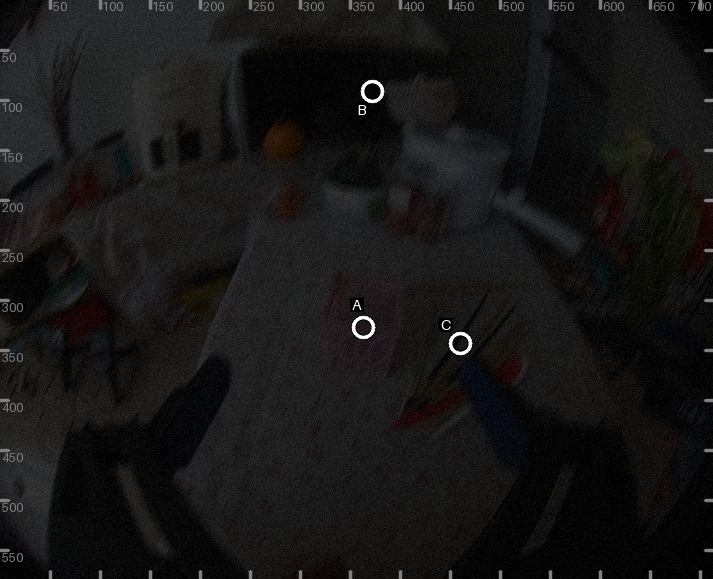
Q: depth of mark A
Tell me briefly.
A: Depth: 0.240 meters.
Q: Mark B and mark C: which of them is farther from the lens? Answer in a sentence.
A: Mark B sits farther back.
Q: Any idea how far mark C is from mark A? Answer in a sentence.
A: That's roughly 0.174 meters.
